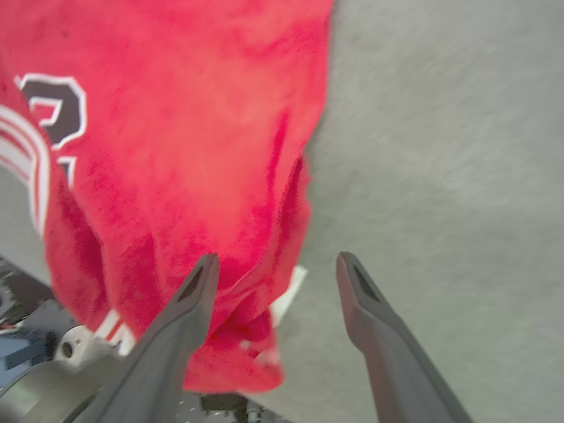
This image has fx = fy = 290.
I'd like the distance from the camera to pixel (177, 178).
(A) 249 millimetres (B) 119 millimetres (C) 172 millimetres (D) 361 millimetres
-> C
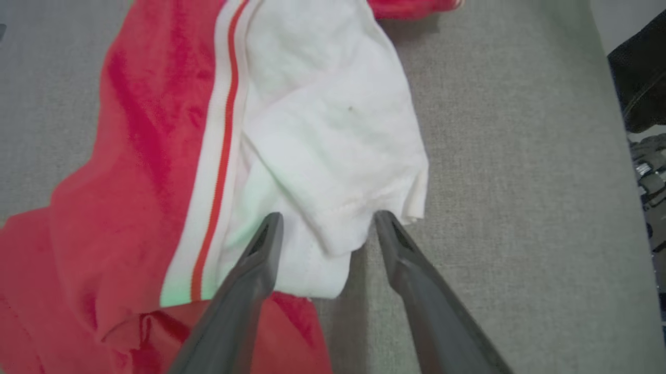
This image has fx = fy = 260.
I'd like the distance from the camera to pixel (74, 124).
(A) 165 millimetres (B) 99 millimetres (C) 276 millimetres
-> A
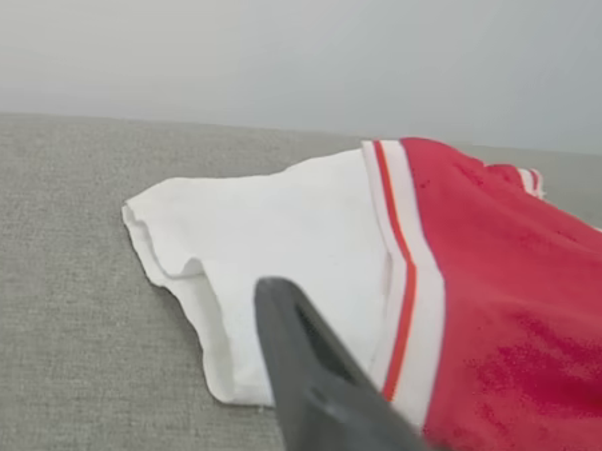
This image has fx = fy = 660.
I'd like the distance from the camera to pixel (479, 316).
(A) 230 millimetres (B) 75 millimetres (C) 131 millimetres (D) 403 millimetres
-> A
